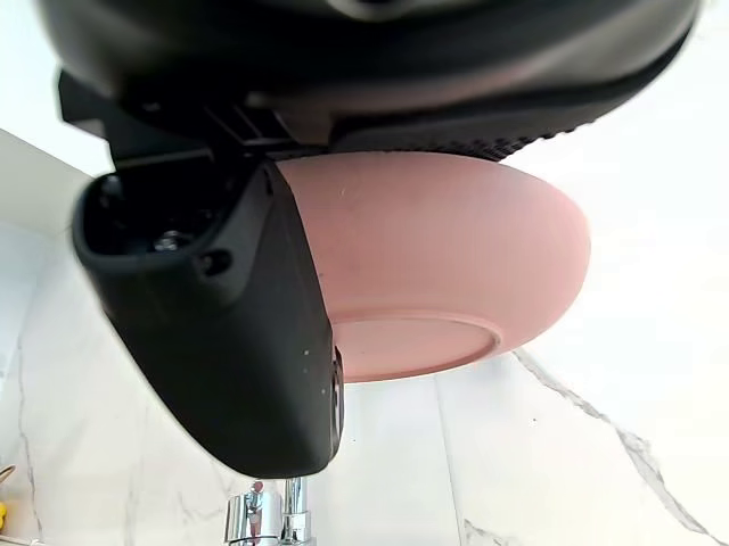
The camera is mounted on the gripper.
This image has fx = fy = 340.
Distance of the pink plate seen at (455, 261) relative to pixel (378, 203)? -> about 0.025m
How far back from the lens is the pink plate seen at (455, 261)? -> about 0.089m
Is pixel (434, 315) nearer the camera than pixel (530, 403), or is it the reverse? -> pixel (434, 315)
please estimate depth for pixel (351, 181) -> about 0.079m
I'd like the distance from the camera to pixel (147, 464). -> about 0.542m
